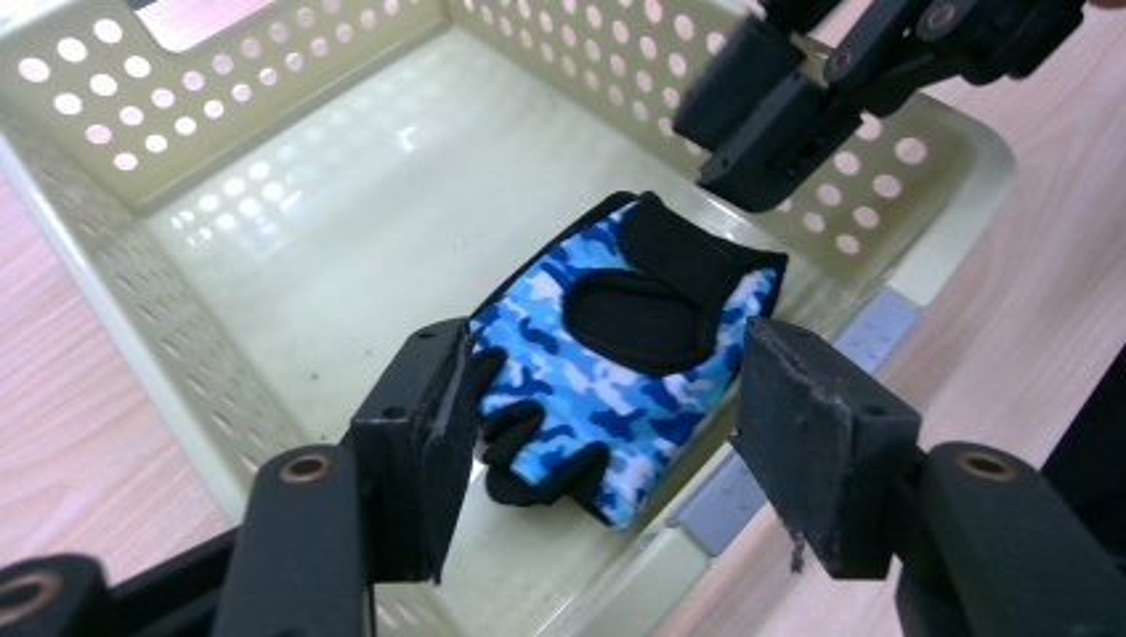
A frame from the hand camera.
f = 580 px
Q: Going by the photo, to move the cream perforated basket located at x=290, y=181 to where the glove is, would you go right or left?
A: right
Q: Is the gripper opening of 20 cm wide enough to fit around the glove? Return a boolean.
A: true
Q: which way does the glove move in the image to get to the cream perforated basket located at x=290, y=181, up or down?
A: up
